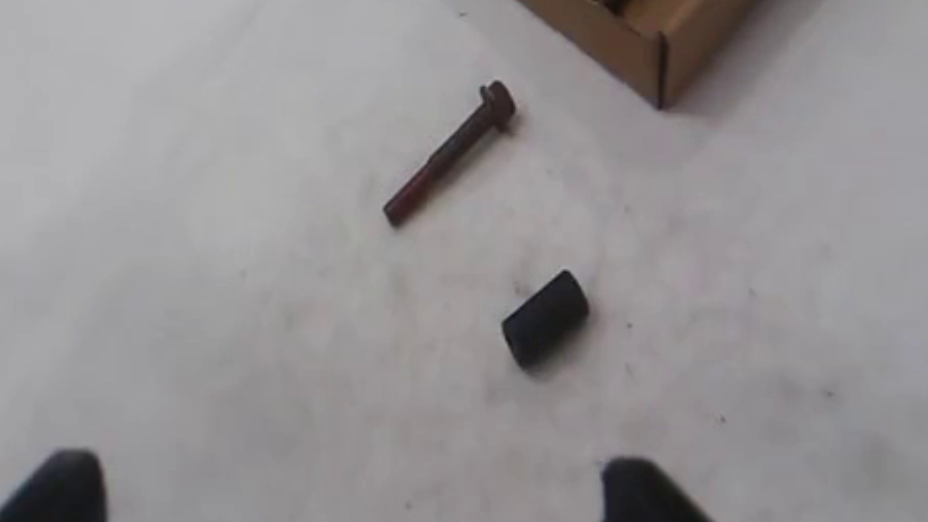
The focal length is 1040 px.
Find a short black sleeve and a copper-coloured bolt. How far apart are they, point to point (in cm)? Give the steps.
Short black sleeve: pixel (545, 319), depth ≈ 37.5 cm
Copper-coloured bolt: pixel (446, 155), depth ≈ 42.6 cm
Gap in the image plane ≈ 7.0 cm
Depth gap = 42.6 - 37.5 = 5.1 cm
Distance = √(gap in the image plane² + depth gap²) = √(7.0² + 5.1²) = 8.7 cm
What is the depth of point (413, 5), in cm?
47.1
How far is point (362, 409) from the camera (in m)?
0.39
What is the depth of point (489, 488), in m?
0.37
